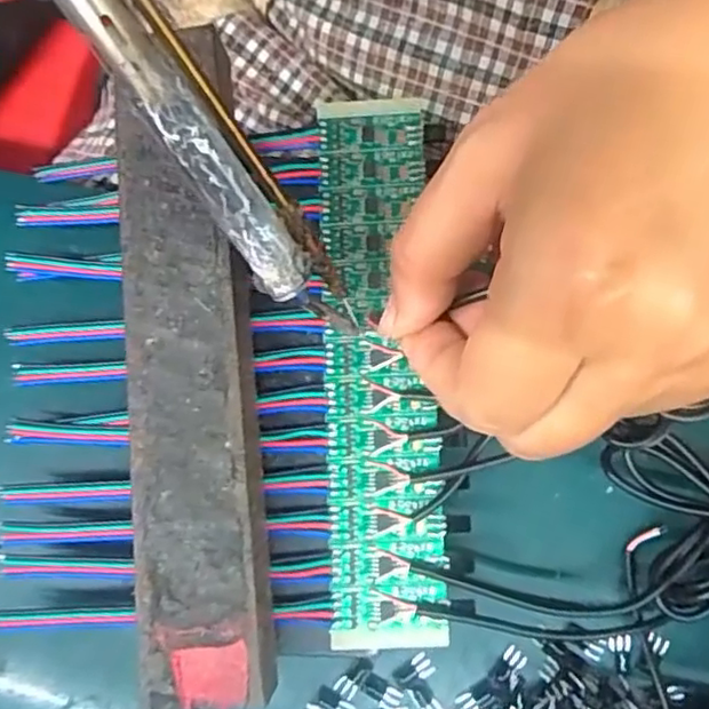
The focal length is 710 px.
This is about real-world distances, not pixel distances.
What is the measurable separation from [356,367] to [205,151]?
0.075m

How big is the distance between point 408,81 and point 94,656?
234mm

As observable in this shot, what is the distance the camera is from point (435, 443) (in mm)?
205

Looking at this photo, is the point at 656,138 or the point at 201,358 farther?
the point at 201,358

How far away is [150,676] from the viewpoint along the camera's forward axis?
17.8cm

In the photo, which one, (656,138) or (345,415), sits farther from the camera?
(345,415)

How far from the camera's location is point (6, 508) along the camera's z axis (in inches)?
8.84

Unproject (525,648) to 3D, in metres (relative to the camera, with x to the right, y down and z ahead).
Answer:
(0.052, 0.089, 0.209)

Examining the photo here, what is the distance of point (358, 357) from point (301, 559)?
0.200 ft

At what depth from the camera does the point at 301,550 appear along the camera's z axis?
0.201 m

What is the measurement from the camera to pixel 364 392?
20.9cm

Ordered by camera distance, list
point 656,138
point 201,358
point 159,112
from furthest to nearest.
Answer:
1. point 201,358
2. point 159,112
3. point 656,138

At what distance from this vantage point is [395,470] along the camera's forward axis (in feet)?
0.668

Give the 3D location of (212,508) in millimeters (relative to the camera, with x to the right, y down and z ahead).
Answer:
(-37, 40, 184)

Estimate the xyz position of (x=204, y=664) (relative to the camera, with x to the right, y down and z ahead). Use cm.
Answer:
(-3.8, 7.8, 17.6)

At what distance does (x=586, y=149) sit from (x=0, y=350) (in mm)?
192

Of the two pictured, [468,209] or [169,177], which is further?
[169,177]

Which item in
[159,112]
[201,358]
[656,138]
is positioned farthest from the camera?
[201,358]

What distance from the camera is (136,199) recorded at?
206 millimetres

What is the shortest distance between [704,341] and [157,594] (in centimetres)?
14.2

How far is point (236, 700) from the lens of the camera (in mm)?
173

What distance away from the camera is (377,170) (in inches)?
8.78
